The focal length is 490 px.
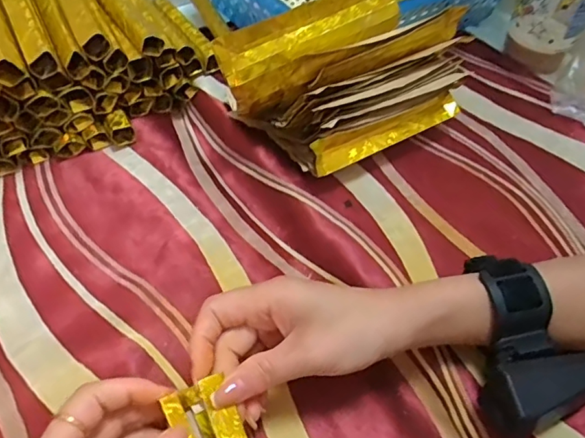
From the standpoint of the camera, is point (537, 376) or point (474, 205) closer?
point (537, 376)

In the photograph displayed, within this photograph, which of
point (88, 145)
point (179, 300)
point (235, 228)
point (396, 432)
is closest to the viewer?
point (396, 432)

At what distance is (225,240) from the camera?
0.377 meters

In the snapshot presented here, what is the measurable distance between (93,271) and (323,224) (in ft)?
0.555

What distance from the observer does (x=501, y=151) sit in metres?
0.431

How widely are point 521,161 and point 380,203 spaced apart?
0.141m

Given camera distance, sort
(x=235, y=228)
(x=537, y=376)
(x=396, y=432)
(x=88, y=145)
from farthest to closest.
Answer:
1. (x=88, y=145)
2. (x=235, y=228)
3. (x=396, y=432)
4. (x=537, y=376)

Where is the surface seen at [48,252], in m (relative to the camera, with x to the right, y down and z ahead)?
(-0.176, 0.024, 0.369)

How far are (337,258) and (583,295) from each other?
0.162m

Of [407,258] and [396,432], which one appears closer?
[396,432]

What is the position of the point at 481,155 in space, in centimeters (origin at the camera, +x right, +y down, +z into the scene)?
(16.7, -5.6, 42.6)

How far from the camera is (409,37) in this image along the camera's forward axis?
0.389 metres

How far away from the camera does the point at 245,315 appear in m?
0.275

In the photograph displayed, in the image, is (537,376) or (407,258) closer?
(537,376)

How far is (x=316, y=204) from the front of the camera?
15.32 inches

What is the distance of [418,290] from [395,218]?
0.322ft

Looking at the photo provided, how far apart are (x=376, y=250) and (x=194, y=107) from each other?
227 mm

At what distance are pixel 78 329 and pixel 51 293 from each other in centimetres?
3.7

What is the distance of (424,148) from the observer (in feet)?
1.414

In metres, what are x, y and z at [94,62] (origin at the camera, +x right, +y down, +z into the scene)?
(-0.157, -0.124, 0.396)

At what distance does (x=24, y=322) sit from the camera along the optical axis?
33.6 cm

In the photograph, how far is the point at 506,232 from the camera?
37.3cm

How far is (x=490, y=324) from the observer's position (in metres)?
0.280
